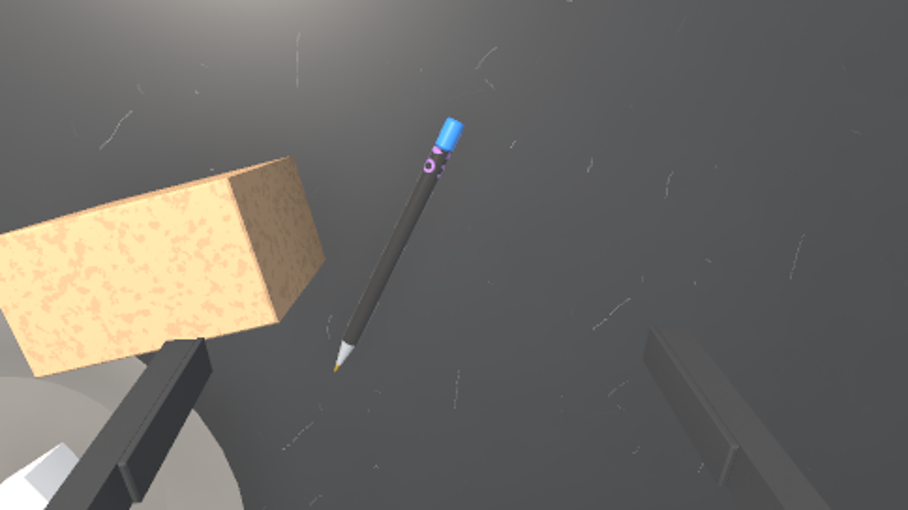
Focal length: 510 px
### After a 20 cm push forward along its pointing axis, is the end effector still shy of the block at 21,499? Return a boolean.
False

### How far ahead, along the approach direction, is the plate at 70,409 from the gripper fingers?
Approx. 11.6 cm

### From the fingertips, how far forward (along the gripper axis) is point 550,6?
Approx. 14.9 cm

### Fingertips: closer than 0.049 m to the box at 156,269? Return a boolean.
False

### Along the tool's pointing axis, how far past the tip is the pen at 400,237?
Approx. 12.4 cm

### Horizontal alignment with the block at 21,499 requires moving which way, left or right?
Left

